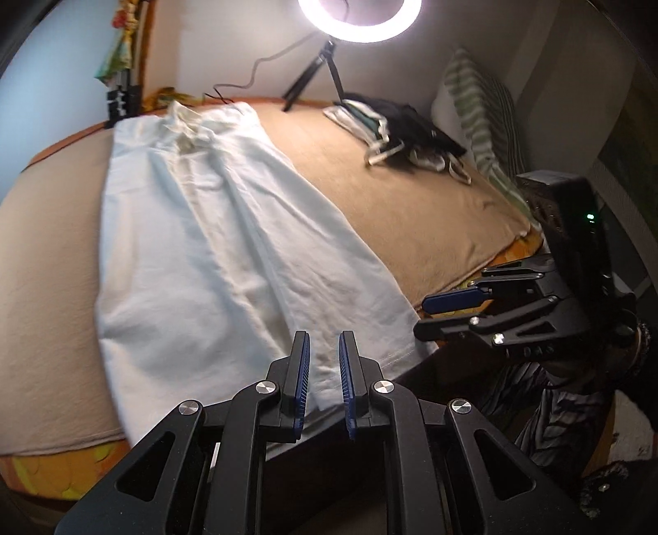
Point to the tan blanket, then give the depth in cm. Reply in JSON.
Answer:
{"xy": [411, 193], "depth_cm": 32.8}

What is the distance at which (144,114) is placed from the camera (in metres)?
0.32

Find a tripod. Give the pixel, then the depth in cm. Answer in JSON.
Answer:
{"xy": [322, 58], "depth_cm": 38.0}

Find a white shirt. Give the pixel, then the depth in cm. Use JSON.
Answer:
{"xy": [214, 230], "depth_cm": 18.5}

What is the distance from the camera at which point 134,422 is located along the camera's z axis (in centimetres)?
8.9

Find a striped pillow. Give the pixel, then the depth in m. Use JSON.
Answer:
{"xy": [481, 110], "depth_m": 0.569}

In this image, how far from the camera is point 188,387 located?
0.368ft

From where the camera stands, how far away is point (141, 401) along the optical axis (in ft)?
0.32

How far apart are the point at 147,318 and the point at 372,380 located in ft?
0.44

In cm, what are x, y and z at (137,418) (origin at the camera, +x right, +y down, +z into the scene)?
(-10.0, 7.8, 9.1)

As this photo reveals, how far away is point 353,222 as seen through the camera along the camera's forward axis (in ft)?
0.81

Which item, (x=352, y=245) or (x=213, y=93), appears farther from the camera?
(x=213, y=93)

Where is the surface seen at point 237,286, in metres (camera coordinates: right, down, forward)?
(-0.057, 0.009, 0.158)

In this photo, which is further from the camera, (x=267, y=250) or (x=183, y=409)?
(x=267, y=250)

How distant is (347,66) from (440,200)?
461mm

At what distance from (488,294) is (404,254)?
9.6 centimetres

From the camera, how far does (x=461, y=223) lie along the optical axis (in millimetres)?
322

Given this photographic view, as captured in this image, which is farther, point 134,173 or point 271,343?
point 134,173

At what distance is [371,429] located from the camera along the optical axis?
0.07m

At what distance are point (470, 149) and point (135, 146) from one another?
86.8cm

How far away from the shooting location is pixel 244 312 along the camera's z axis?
147 millimetres
